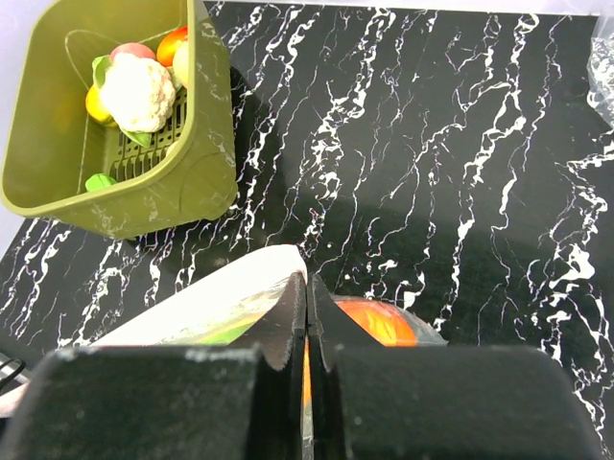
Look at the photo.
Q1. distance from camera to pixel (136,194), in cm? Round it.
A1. 42

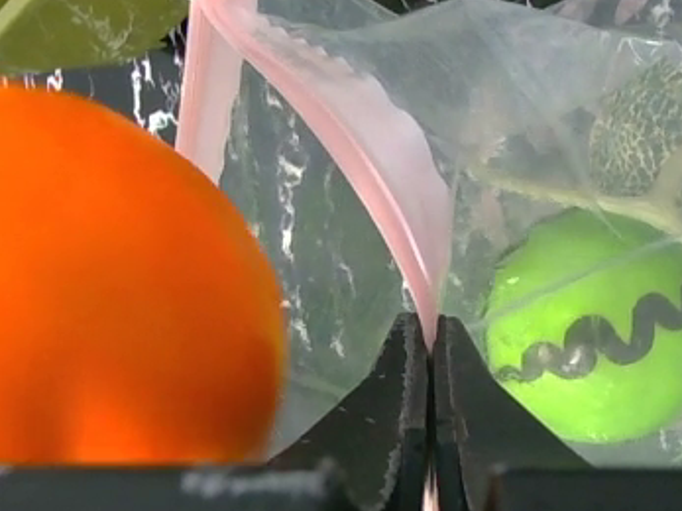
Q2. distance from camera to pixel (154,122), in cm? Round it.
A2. 63

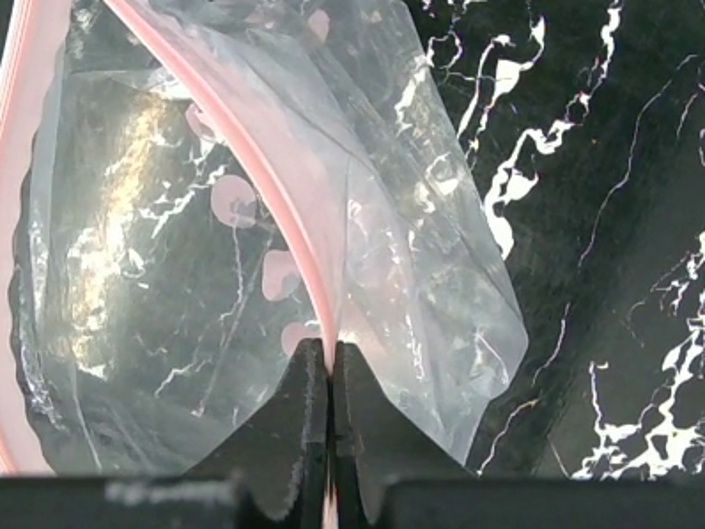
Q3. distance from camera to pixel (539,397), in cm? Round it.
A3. 42

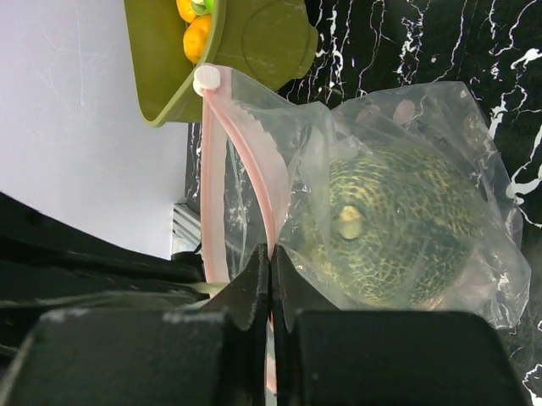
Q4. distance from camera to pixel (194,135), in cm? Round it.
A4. 75

